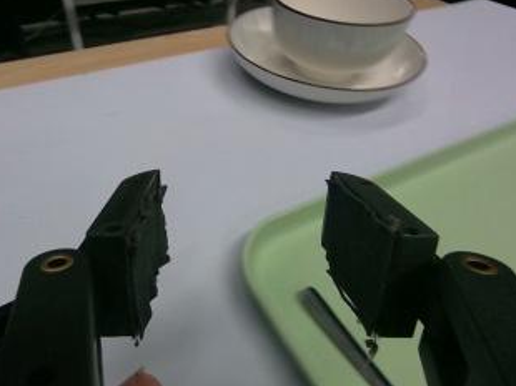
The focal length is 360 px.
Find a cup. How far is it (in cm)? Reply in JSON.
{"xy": [340, 25], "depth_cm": 26.2}
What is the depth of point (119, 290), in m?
0.076
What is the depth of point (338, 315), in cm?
17.6
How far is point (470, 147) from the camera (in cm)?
26.8
